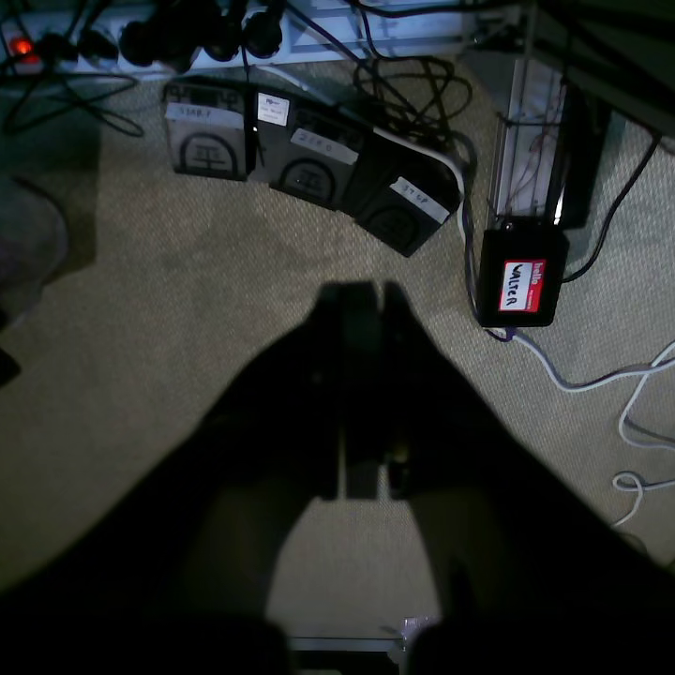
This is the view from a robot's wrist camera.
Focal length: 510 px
I'm about to grab the labelled black box at pixel [520, 282]. How wide is it? Reply in plain English.
Answer:
roughly 10.3 cm
